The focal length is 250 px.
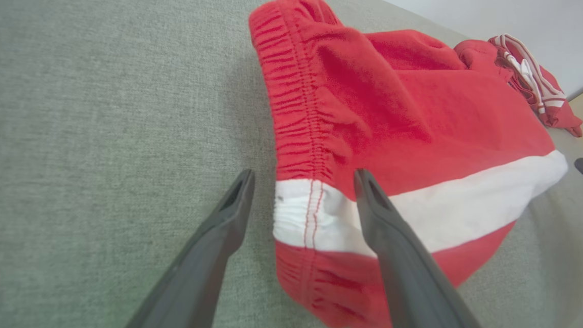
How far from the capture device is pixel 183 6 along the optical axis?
0.182 m

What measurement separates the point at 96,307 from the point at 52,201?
4.8 centimetres

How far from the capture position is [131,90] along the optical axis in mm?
135

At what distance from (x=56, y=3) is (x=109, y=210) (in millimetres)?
137

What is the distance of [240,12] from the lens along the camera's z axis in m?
0.204

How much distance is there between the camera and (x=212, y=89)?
0.506ft

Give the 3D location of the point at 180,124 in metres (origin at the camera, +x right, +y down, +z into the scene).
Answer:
(-0.061, -0.022, 0.137)

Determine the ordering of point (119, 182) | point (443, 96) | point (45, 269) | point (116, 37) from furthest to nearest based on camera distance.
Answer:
1. point (443, 96)
2. point (116, 37)
3. point (119, 182)
4. point (45, 269)

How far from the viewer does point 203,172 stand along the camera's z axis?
0.130 m

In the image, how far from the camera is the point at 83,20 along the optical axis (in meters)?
0.146

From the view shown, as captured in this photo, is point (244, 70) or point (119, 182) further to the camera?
point (244, 70)

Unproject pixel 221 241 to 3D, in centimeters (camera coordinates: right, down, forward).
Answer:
(-2.1, 2.4, 7.5)

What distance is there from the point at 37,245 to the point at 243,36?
171 mm

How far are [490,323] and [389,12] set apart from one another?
1.247 ft

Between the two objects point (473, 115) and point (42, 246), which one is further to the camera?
point (473, 115)

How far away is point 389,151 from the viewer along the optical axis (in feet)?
0.501

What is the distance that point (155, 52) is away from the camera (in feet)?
0.500

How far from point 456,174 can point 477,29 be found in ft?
2.387

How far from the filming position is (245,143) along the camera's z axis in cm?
14.6

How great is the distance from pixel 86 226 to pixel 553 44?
116.2 cm

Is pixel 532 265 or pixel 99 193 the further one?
pixel 532 265

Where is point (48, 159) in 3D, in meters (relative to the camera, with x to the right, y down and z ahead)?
(-0.107, -0.002, 0.108)

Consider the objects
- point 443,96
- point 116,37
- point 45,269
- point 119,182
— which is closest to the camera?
point 45,269
